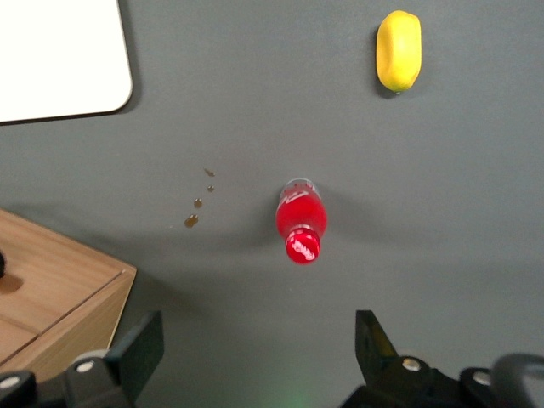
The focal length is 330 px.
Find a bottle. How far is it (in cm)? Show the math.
Position in the image: (301, 214)
Edge pixels: (276, 221), (326, 221)
Span in the image = 326 - 276 = 50 px
Real span ≈ 4.7 cm
Distance = focal length * real span / span in the image = 330 * 4.7 / 50 = 31.0 cm
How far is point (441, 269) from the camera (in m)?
0.451
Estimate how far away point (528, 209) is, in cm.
42.6
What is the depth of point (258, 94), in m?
0.406
